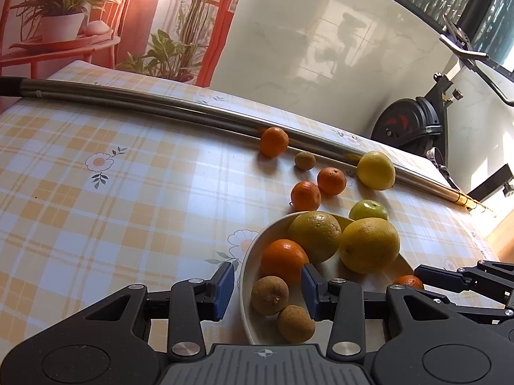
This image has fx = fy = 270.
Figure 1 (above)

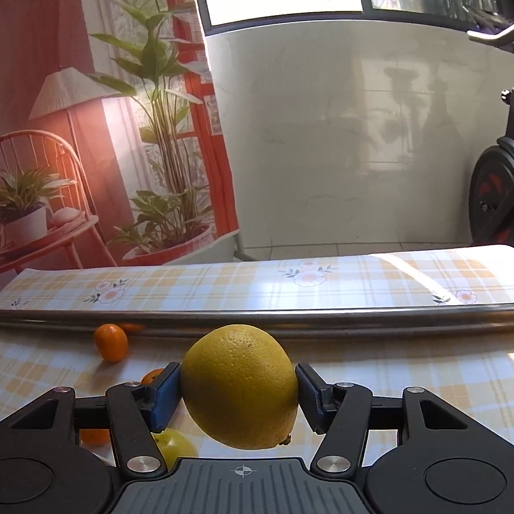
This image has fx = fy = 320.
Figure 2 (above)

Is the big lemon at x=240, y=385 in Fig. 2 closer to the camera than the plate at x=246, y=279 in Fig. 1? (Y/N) Y.
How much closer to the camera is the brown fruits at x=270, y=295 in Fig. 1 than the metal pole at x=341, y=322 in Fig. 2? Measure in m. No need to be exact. 0.10 meters.
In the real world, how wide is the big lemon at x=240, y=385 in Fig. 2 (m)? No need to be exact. Approximately 0.05 meters.
